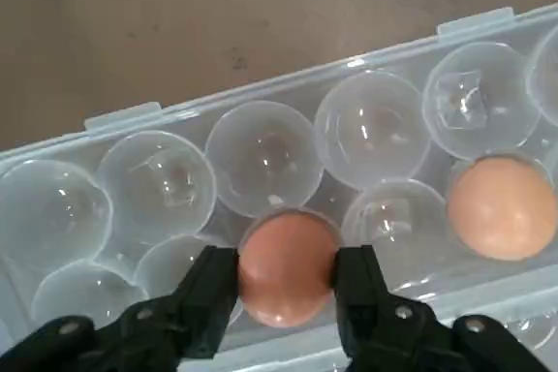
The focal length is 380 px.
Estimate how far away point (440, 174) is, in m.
0.166
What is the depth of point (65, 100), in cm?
17.9
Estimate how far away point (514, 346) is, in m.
0.084
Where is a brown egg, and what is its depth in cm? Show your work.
Position in the image: (502, 203)
Opposite edges: (467, 246), (540, 173)
Apparent size = √((540 - 467)² + (246 - 173)²) = 103 px
Real size ≈ 4.3 cm
Distance from the camera = focal length · real size / apparent size = 380 · 4.3 / 103 = 15.9 cm
